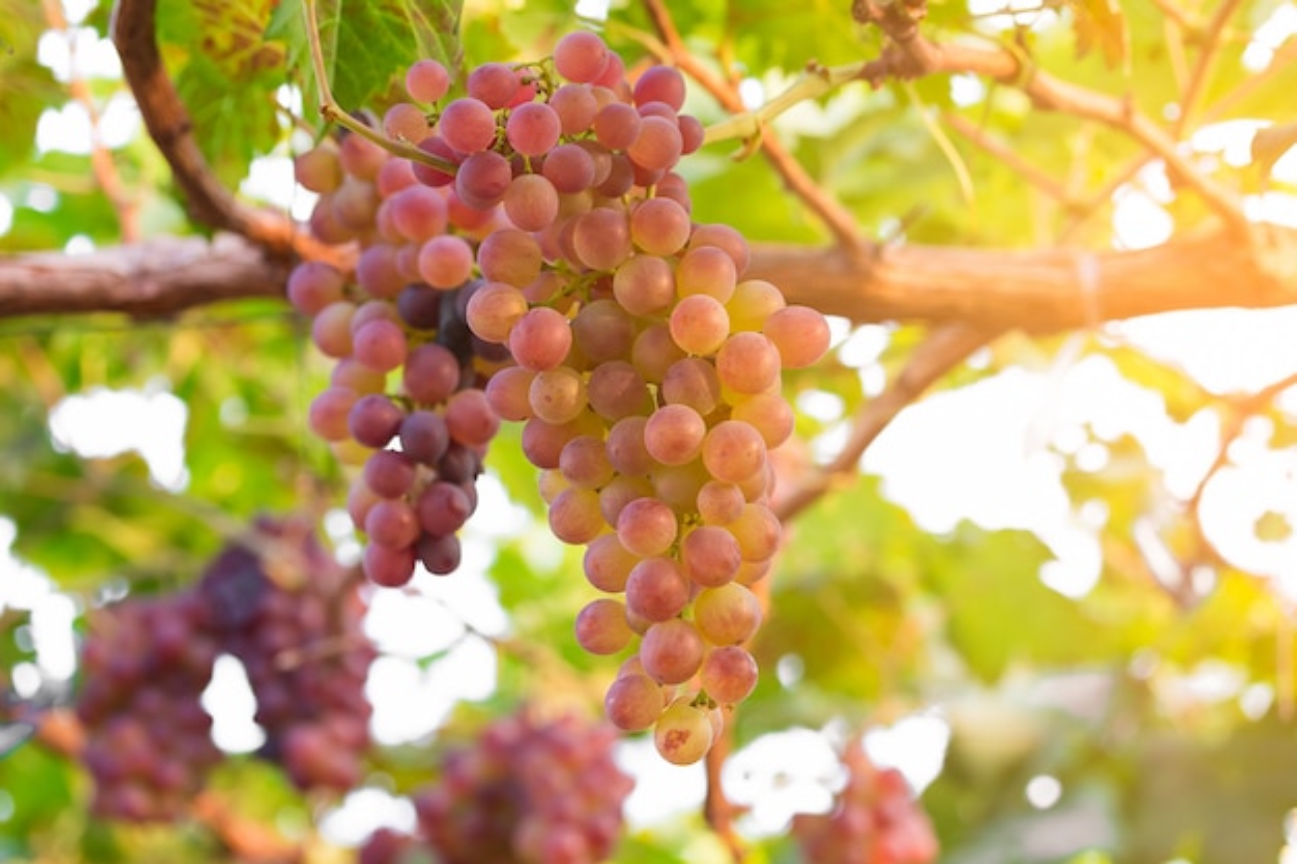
How long is the grape bunch at pixel (581,355) from one end to the other? Report lengths in millimeters. Tell me briefly.
About 204 mm, I think.

Any idea how wide the grape bunch at pixel (581,355) is? Report lengths in millimeters. Tell me briefly.
About 131 mm.

Give me the depth of the grape bunch at pixel (581,355). Report lengths in millimeters. Answer in a sentence.
The depth is 584 mm.

